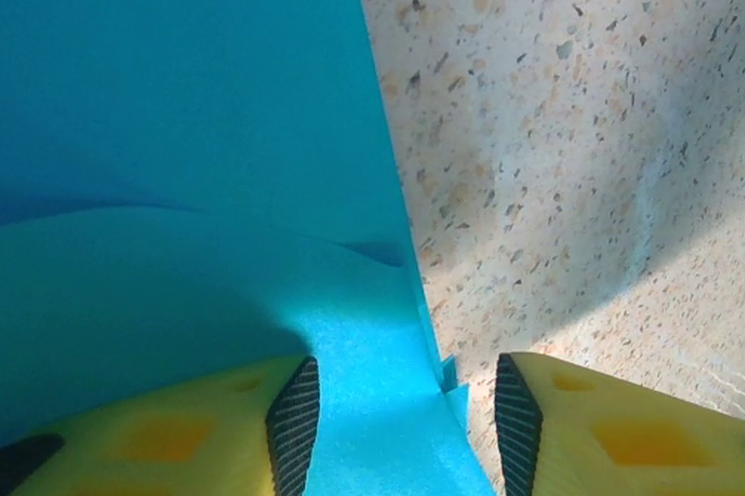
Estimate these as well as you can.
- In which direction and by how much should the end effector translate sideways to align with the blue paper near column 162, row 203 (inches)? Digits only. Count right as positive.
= -1.1
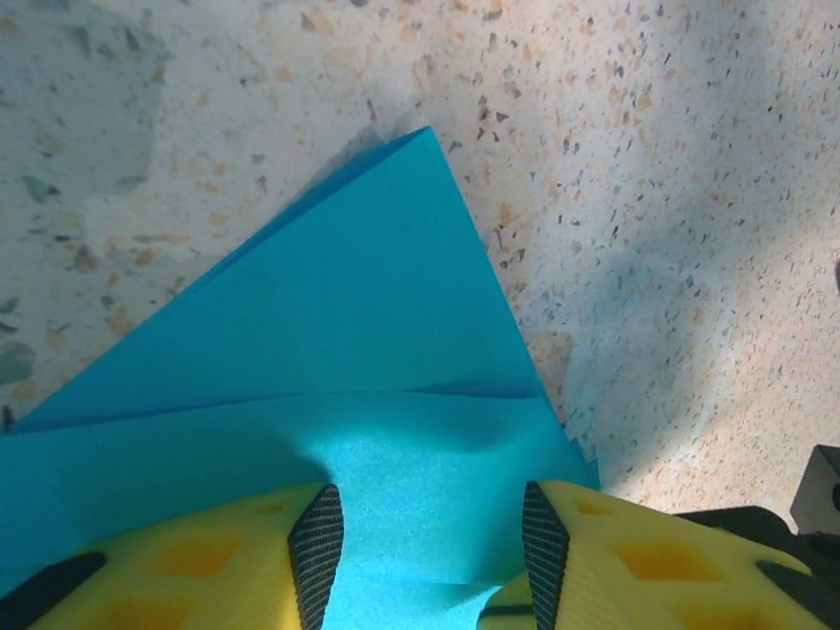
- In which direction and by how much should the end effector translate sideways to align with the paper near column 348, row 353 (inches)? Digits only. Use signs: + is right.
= -0.5
